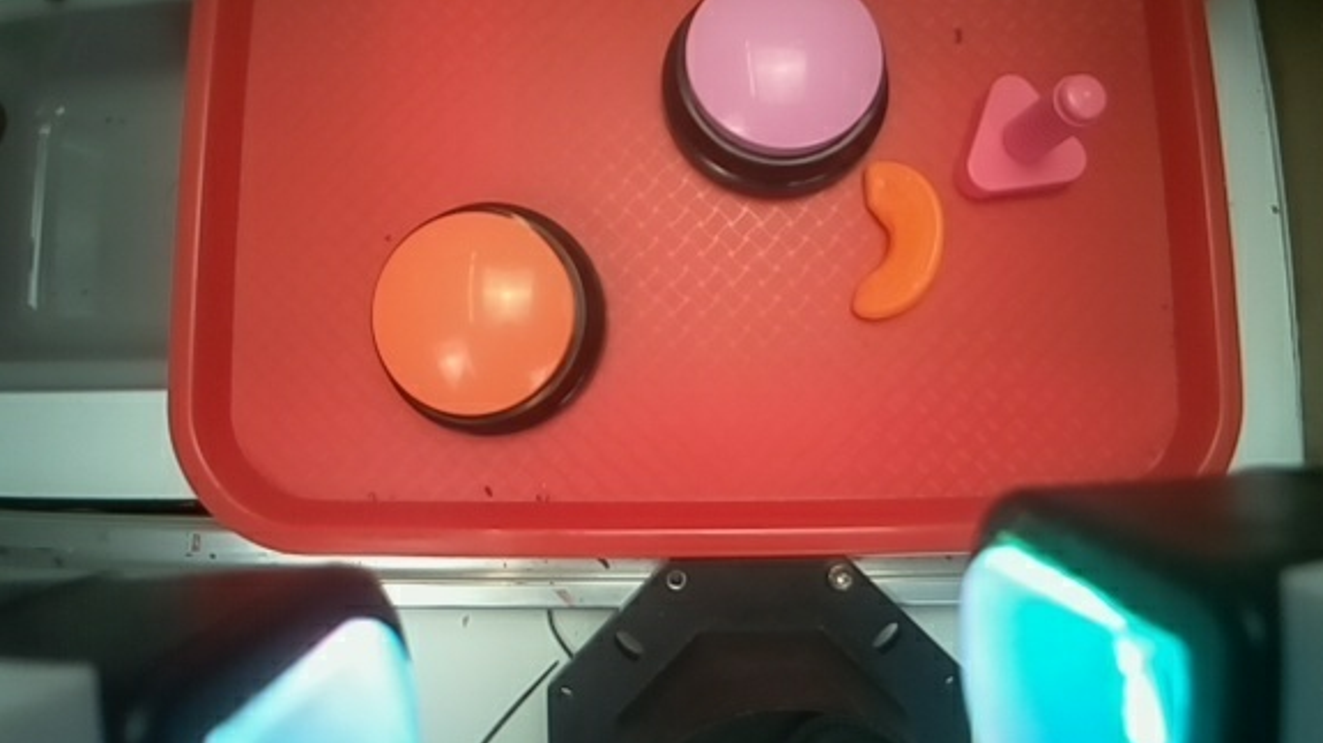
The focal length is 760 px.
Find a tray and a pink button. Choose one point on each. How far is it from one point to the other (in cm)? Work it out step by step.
Tray: at (686, 493), depth ≈ 29.7 cm
Pink button: at (785, 60), depth ≈ 28.0 cm
Difference across the image ≈ 16.8 cm
Depth difference = 29.7 − 28.0 = 1.7 cm
Total distance = √(difference across the image² + depth difference²) = √(16.8² + 1.7²) = 16.9 cm
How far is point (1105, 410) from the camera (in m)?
0.300
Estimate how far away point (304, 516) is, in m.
0.288
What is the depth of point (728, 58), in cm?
28.1
